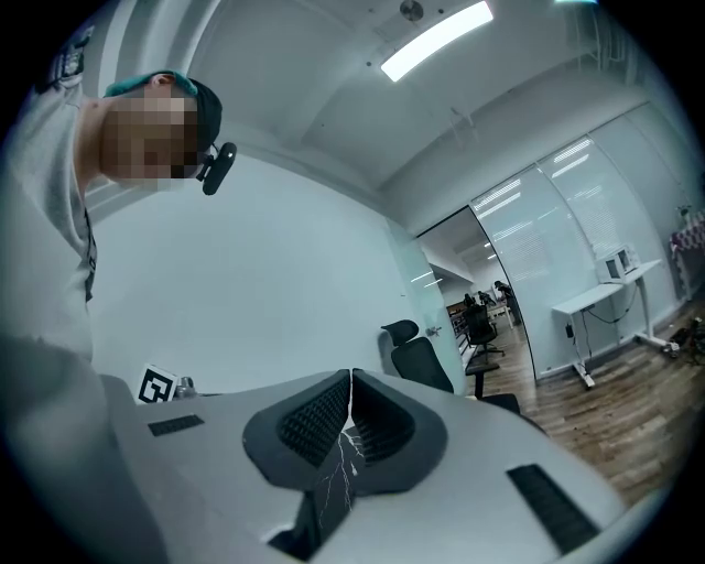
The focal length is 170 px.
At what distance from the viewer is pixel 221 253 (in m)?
0.65

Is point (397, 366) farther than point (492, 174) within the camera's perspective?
No

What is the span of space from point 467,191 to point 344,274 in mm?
2075

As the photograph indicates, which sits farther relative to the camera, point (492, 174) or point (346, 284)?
point (492, 174)

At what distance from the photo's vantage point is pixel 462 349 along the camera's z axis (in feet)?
10.00

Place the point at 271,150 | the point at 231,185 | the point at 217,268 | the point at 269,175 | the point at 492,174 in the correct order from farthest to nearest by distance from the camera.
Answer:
the point at 492,174, the point at 271,150, the point at 269,175, the point at 231,185, the point at 217,268

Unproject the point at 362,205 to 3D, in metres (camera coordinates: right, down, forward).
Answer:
(0.109, -0.877, 1.763)

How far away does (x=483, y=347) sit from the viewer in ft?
9.29

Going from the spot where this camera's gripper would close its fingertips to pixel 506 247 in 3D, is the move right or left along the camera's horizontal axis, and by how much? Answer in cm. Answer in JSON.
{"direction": "right", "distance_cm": 180.0}

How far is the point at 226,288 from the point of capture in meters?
0.62

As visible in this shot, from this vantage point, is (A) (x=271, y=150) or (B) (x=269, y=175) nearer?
(B) (x=269, y=175)

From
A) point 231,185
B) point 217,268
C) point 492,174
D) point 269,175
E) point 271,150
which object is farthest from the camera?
point 492,174

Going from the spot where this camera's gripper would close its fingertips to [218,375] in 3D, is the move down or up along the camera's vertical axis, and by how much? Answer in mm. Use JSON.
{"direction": "down", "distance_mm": 289}

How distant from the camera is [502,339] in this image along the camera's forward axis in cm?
256.8

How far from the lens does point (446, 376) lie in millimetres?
1045

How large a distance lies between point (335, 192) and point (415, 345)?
151.3 cm

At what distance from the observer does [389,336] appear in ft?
3.96

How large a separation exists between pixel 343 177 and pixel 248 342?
2198 mm

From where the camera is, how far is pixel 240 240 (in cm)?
73.5

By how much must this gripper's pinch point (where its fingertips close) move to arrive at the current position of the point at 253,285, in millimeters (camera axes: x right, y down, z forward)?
(-455, -43, 603)

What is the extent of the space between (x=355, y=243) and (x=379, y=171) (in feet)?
5.50

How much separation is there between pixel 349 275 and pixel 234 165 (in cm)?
112.7

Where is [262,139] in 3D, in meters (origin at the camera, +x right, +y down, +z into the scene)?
(-0.944, -1.510, 1.289)

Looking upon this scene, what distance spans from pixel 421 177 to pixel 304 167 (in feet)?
5.82

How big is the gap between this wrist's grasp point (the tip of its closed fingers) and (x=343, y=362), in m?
0.85

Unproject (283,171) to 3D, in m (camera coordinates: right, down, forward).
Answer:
(-0.560, -0.906, 1.138)

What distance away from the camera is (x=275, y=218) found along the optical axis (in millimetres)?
931
